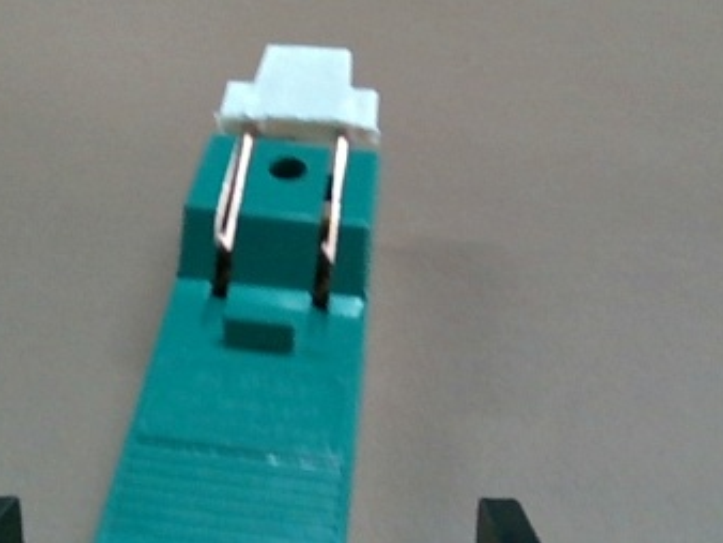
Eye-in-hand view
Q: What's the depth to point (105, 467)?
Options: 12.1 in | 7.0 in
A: 7.0 in
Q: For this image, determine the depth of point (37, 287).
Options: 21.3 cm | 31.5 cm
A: 21.3 cm
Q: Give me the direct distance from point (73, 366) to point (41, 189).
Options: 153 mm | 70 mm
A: 70 mm
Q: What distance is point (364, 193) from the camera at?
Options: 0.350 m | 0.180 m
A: 0.180 m
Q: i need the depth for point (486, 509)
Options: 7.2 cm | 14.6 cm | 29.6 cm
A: 14.6 cm
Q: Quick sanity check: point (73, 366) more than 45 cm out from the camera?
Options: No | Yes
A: No
